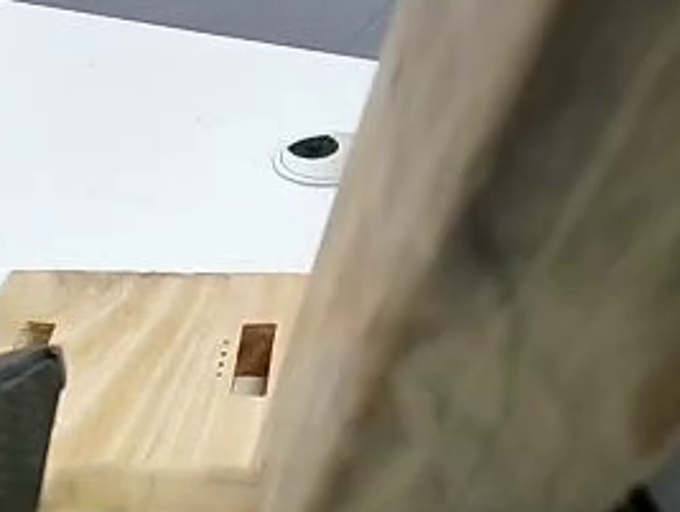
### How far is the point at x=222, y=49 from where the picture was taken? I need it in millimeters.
560 millimeters

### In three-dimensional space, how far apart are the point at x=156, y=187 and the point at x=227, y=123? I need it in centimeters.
7.5 centimeters

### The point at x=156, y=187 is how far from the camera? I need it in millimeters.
427 millimeters

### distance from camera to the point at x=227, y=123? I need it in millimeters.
478 millimeters

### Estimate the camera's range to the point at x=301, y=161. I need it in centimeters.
44.1 centimeters

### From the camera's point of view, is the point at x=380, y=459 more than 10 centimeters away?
No

